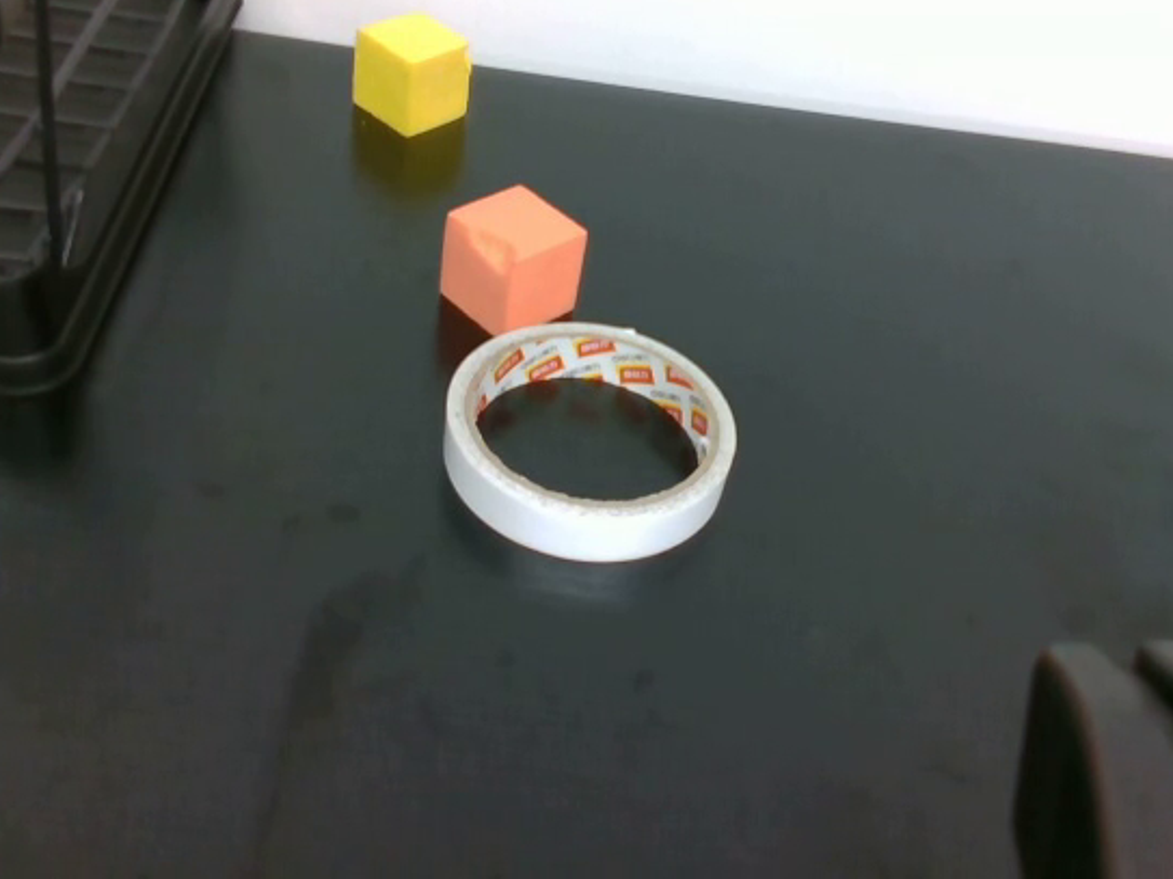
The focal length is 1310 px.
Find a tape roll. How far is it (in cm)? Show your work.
Position in the image: (547, 521)
Edge pixels: (446, 441), (735, 441)
Size in pixels = 735 - 446 = 289 px
Physical size: about 9.0 cm
Depth = focal length * physical size / size in pixels = 1310 * 9.0 / 289 = 40.8 cm
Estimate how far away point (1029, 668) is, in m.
0.386
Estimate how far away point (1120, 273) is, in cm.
56.7
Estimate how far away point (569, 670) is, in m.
0.359
